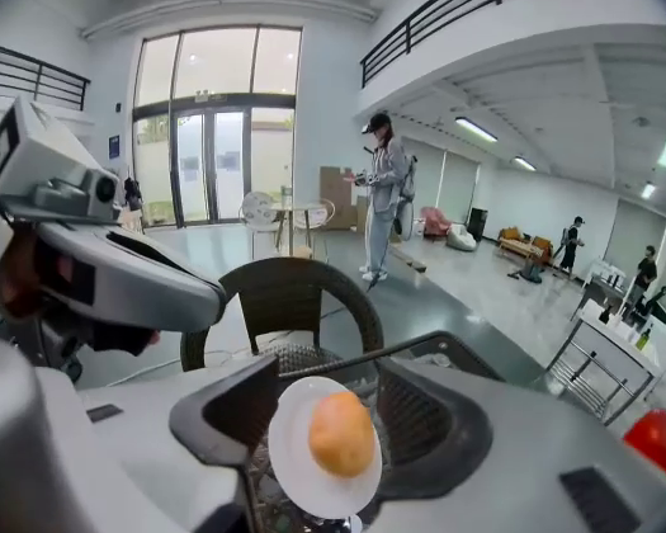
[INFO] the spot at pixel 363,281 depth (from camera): 201 cm.
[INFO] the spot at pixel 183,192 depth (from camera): 317 cm.
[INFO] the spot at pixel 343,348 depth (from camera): 109 cm.
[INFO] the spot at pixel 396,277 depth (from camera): 210 cm.
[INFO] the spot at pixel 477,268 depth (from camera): 319 cm.
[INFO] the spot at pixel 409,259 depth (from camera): 292 cm.
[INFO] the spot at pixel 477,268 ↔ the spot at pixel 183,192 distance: 603 cm.
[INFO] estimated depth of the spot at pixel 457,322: 142 cm.
